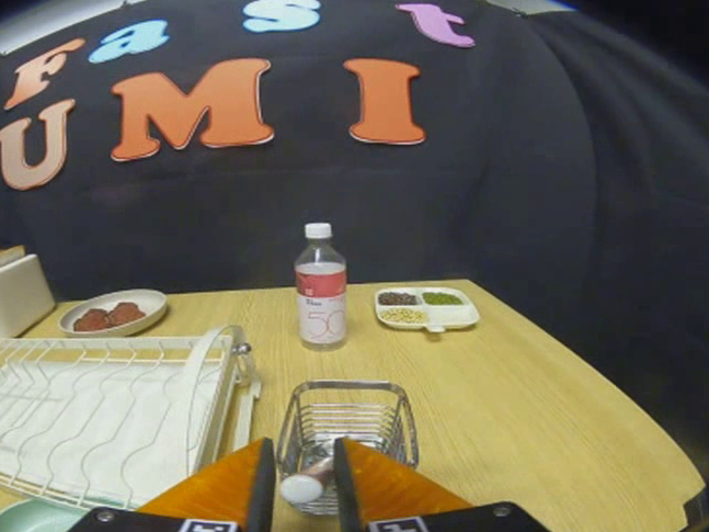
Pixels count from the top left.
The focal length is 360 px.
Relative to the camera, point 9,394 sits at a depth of 10.5 inches.
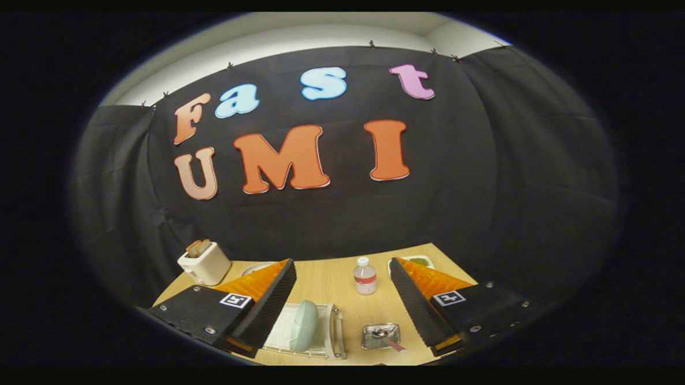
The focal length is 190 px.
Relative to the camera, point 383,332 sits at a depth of 12.5 inches.
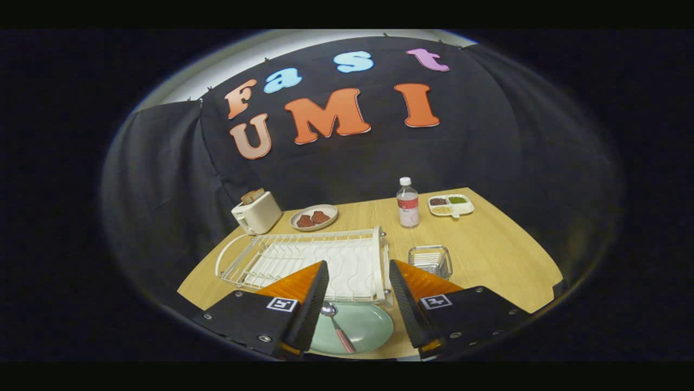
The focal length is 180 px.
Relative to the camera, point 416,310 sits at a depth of 2.7 inches.
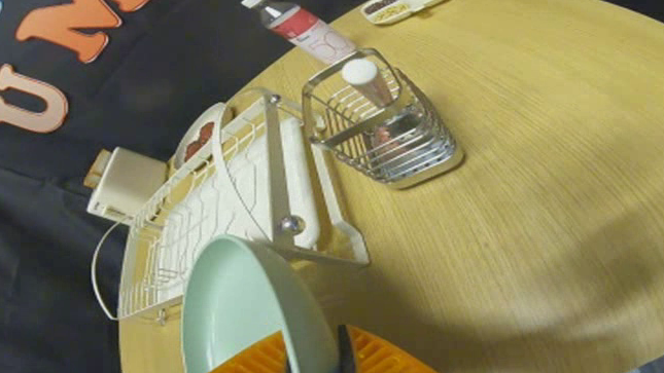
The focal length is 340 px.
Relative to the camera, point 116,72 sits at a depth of 25.1 inches.
